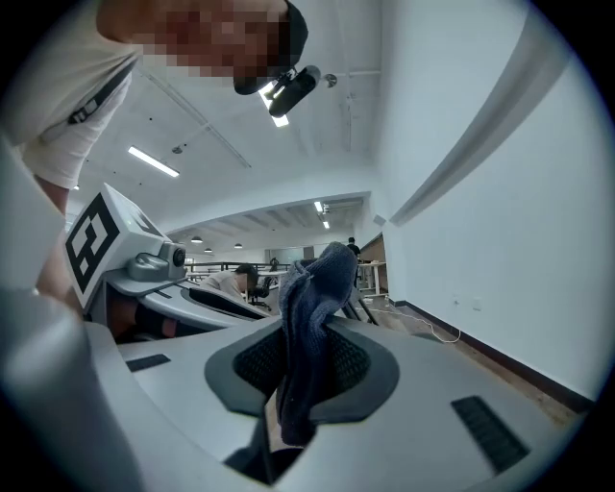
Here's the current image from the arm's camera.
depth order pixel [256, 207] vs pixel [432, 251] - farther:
pixel [256, 207]
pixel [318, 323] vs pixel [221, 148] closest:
pixel [318, 323]
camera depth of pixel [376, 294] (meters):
2.98
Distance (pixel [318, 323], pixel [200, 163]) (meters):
4.48
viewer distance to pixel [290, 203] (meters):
3.08
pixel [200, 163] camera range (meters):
2.96
